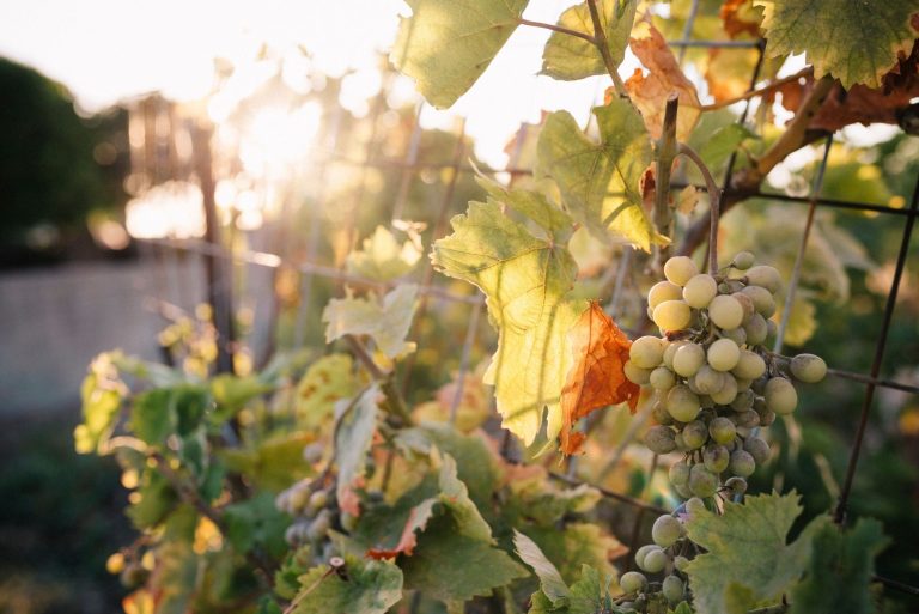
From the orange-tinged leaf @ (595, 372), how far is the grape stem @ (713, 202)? ~10 centimeters.
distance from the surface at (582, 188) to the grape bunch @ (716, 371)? ~10 centimeters.
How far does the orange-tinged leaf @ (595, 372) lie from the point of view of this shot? ~45 centimeters.
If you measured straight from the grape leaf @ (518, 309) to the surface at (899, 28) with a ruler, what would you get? ~21 centimeters.
